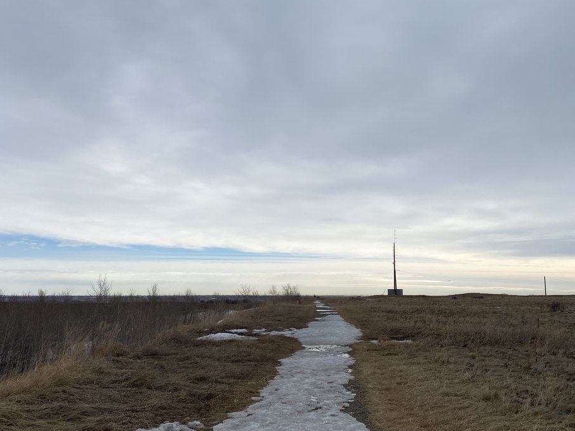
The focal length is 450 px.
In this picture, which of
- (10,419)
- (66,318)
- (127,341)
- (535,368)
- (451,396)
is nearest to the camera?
(10,419)

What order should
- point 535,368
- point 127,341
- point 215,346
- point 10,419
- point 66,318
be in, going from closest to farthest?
1. point 10,419
2. point 535,368
3. point 215,346
4. point 127,341
5. point 66,318

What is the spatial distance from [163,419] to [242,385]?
341 centimetres

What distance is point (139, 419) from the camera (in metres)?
8.60

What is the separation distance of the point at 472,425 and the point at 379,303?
55619 millimetres

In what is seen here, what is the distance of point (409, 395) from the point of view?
1050 centimetres

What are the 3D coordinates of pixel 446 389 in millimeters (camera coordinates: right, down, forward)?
(3706, 4050, 10683)

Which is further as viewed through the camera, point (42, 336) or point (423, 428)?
point (42, 336)

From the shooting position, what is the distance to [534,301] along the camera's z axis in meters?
63.4

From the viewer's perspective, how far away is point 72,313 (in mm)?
47435

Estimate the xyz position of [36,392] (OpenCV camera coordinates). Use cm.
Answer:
(-518, 367, 951)

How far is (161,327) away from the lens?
2967cm

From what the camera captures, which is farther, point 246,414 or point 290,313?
point 290,313

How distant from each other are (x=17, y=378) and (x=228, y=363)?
601cm

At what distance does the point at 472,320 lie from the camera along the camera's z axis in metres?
30.2

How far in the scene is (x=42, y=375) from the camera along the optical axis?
1046cm

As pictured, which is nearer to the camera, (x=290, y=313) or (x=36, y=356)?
(x=36, y=356)

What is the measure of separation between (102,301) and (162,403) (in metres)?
60.7

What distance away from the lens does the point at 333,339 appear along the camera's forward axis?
900 inches

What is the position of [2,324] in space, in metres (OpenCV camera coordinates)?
(-21.42, 8.17, 34.34)

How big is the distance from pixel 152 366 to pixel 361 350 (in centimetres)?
859

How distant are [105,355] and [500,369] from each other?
12.2m

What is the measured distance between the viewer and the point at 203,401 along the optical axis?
10.2 m
